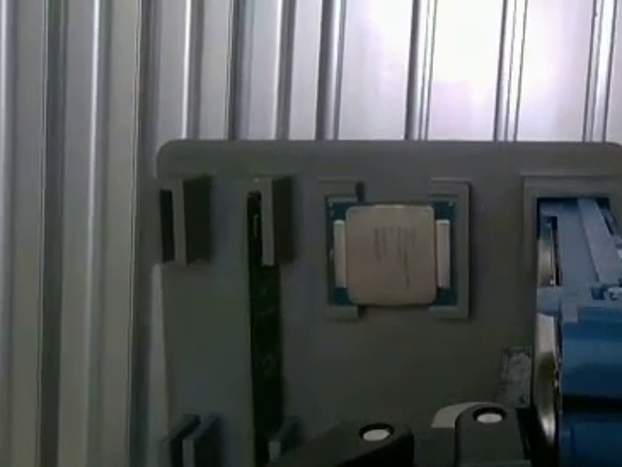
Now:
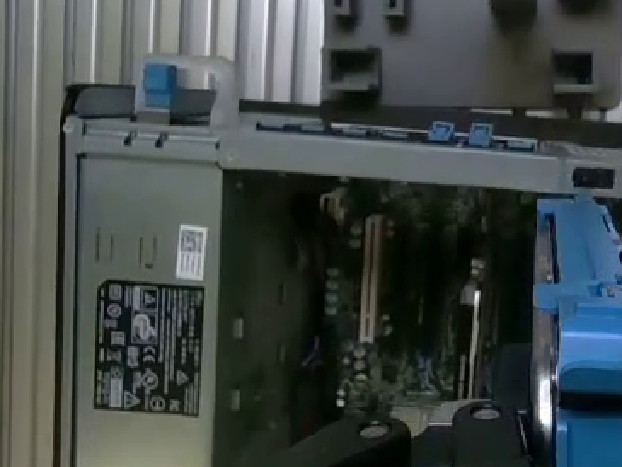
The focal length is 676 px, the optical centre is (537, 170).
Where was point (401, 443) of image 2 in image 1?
on the gripper
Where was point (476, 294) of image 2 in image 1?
out of view
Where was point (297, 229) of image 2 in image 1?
out of view
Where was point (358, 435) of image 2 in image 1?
on the gripper
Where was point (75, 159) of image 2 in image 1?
out of view
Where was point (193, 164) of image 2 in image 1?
out of view
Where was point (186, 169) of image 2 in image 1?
out of view
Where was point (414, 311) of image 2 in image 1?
out of view
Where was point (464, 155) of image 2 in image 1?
out of view
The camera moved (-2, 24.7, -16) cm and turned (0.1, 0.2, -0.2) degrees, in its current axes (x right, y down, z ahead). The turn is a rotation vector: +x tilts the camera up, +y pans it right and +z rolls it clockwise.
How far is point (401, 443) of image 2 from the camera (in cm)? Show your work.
Match in image 1: it moves with the camera, so can't triangulate
Depth ~ 10.6 cm
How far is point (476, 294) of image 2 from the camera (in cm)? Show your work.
Match in image 1: out of view, so can't triangulate
Depth ~ 40.2 cm
